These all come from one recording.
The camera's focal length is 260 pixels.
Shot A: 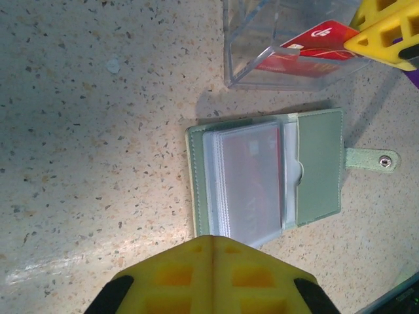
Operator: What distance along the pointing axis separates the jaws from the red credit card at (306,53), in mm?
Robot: 108 millimetres.
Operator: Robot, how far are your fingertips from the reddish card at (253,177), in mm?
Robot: 102 millimetres.
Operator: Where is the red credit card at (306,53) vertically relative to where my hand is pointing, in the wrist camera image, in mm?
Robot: Up: 58 millimetres.
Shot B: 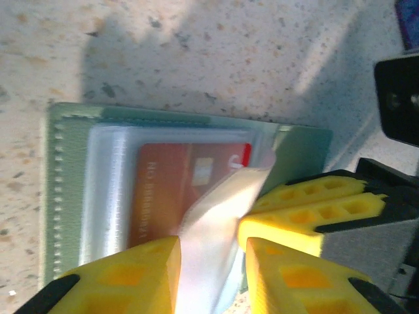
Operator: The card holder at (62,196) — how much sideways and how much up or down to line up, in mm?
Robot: Left: 47 millimetres, then up: 25 millimetres.
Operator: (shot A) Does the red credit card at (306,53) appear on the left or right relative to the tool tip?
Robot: Right.
